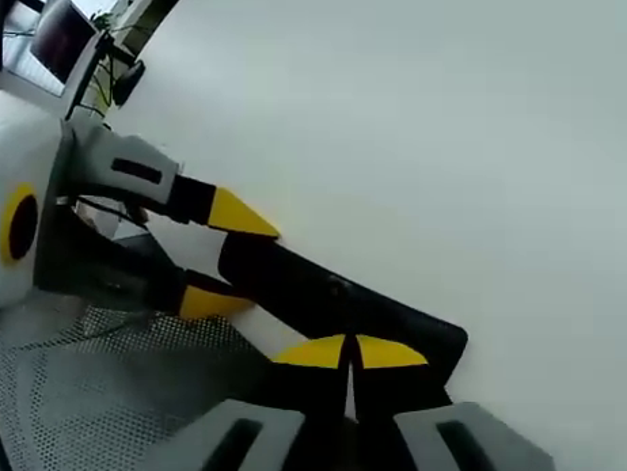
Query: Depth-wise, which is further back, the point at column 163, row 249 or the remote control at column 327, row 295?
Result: The point at column 163, row 249, by depth.
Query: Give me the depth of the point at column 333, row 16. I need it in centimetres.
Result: Approximately 18.6 cm.
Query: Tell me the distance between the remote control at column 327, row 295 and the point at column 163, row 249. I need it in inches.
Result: Estimated: 7.1 in.
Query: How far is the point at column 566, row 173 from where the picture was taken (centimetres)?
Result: About 9.5 cm from the camera.
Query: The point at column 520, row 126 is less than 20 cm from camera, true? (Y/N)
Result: Y
